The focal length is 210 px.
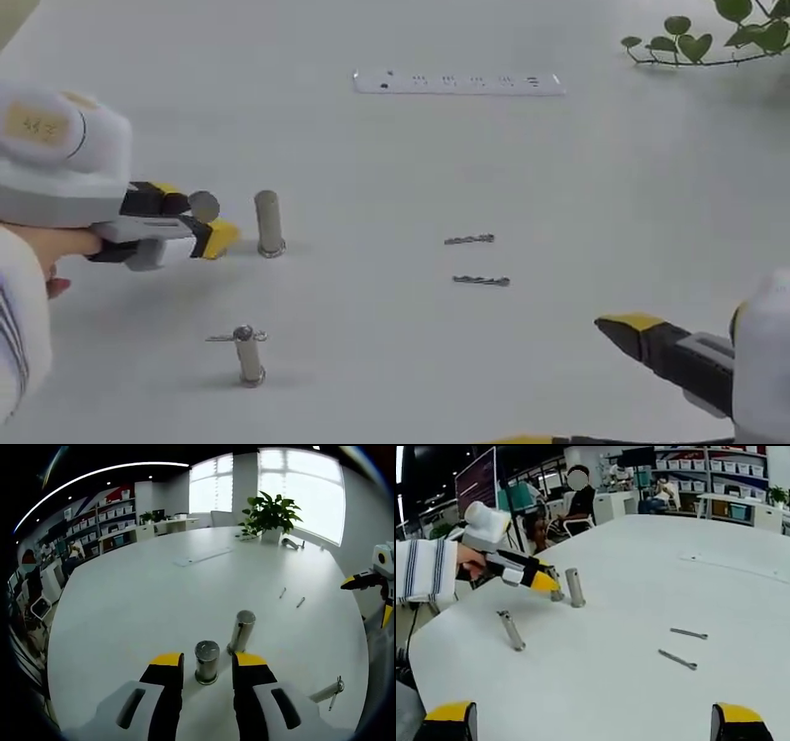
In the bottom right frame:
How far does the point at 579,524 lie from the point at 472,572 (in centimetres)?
201.5

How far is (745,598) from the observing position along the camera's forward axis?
300mm

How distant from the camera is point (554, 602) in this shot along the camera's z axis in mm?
385

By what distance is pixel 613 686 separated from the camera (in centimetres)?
20.6

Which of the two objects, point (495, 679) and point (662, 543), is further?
point (662, 543)

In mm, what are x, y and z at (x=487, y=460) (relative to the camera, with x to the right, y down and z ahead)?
(-348, -467, 544)

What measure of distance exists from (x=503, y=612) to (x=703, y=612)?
0.289 meters

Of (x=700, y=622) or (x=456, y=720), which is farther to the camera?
(x=700, y=622)

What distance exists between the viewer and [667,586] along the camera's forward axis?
36.9 centimetres

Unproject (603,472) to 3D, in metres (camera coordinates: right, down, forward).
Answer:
(0.314, -3.343, 5.079)

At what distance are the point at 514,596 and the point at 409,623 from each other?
3063 mm

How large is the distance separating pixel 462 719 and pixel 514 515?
76.41 inches

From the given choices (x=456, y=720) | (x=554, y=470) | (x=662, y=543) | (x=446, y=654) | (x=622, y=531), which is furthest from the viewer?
(x=554, y=470)

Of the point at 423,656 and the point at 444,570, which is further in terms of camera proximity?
the point at 423,656

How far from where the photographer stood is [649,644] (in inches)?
9.98

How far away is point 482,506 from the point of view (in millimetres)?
265

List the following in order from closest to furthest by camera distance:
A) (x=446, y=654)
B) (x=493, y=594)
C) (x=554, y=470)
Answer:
(x=446, y=654), (x=493, y=594), (x=554, y=470)

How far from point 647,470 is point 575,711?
18.265ft

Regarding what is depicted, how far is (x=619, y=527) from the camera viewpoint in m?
0.847

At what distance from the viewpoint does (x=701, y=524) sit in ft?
2.580

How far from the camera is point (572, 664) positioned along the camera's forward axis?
24.4 cm

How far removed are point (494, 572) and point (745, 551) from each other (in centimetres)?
63.6

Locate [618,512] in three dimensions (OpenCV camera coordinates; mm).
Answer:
(430, -1363, 3341)
